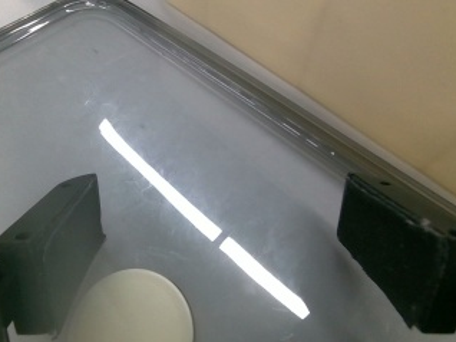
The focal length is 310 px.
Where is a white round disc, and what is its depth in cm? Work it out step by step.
Location: (135, 309)
Endpoints: (81, 306), (187, 306)
Span in pixels = 187 - 81 = 106 px
Real span ~ 3.3 cm
Distance from the camera = focal length * real span / span in pixels = 310 * 3.3 / 106 = 9.7 cm
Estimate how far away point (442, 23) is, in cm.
8.2
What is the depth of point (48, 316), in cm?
6.3
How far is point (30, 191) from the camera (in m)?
0.12
